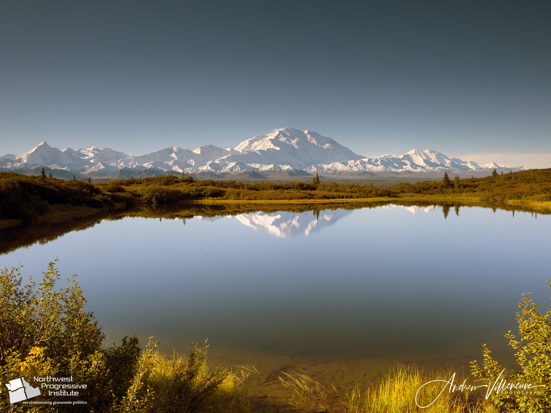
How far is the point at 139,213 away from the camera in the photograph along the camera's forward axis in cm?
5466

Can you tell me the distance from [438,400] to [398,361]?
6.01 feet

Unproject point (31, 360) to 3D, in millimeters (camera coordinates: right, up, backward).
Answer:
(-2685, -1699, -3316)

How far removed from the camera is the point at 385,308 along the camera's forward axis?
10.7m

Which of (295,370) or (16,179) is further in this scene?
(16,179)

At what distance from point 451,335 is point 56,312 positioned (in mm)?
9435

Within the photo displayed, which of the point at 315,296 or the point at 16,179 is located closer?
the point at 315,296

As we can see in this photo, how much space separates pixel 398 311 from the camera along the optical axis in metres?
10.4

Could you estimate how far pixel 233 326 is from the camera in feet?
30.7

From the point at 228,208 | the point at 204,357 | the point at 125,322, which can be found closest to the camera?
the point at 204,357

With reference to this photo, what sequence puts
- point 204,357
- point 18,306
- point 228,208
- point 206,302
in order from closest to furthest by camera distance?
point 18,306, point 204,357, point 206,302, point 228,208

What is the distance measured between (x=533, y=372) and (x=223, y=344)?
6.66 m

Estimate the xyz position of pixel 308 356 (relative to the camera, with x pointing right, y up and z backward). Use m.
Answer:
(0.81, -3.75, -7.55)

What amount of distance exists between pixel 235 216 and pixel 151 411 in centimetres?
4513

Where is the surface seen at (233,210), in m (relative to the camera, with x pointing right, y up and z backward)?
(-8.68, -0.74, -61.88)

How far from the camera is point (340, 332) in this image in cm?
878

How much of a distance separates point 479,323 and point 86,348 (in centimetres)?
1043

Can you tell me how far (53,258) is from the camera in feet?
60.2

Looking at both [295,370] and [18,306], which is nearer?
[18,306]

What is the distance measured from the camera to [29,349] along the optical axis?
4.61 metres

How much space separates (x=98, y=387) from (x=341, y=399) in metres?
4.35

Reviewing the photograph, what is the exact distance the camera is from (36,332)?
4.61m

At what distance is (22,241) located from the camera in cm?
2419
